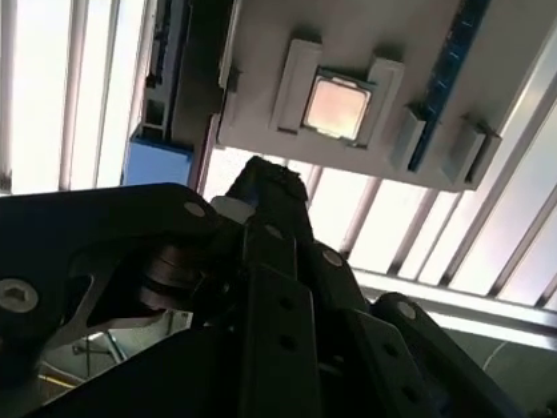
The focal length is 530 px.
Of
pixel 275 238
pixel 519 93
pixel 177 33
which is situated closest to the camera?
pixel 275 238

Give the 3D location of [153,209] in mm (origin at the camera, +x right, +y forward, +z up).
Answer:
(-25, 104, 0)

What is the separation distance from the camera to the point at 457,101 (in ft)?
1.050

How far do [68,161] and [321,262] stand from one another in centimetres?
26.6

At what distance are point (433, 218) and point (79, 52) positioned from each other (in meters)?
0.253

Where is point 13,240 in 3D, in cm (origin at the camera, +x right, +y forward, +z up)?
(-4.0, 7.8, -0.5)

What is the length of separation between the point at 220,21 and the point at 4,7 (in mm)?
205

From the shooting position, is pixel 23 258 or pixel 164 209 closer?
pixel 23 258

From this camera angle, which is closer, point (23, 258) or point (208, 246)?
point (23, 258)

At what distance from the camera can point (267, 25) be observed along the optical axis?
29.1 centimetres

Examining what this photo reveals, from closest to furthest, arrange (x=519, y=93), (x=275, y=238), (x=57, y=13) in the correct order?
1. (x=275, y=238)
2. (x=57, y=13)
3. (x=519, y=93)

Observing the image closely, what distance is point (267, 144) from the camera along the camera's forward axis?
0.328 metres

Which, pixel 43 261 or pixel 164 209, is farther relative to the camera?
pixel 164 209

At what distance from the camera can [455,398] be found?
4.15 inches

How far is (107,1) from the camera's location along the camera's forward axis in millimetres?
291

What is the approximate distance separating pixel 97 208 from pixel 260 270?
0.105 feet

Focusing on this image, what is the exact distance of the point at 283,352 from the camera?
81 mm

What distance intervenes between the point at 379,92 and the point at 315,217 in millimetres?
99

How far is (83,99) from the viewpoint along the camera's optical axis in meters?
0.319

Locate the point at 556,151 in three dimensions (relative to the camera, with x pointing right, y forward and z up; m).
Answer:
(0.176, 0.350, 0.037)

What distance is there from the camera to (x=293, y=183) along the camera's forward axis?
6.26 inches

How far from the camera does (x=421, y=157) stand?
1.019ft

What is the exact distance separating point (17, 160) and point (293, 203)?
259mm
